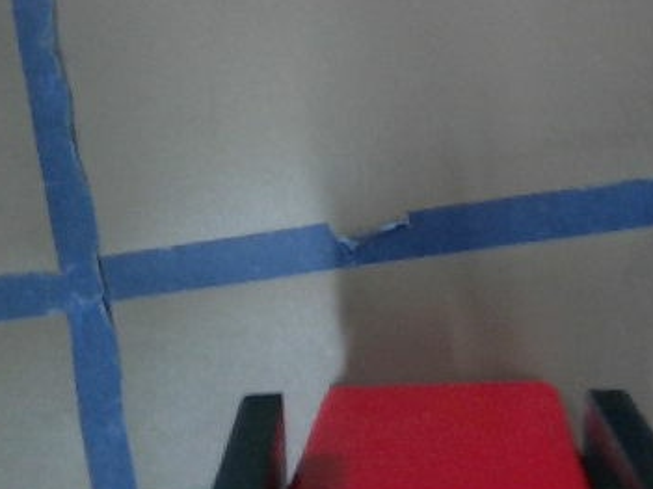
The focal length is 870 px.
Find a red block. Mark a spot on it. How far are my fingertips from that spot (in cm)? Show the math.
Where the fingertips would meet: at (432, 437), depth ≈ 16.0 cm
Red block: at (449, 478), depth ≈ 14.3 cm
Ahead = object depth − fingertip depth = 14.3 − 16.0 = -1.7 cm
Right of the fingertips ≈ 0.2 cm
Down from the fingertips ≈ 0.1 cm
Distance = √(ahead² + right² + down²) = √((-1.7)² + 0.2² + 0.1²) = 1.7 cm
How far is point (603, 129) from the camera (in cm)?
17.3
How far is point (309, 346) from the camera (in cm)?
18.2
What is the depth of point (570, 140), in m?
0.173
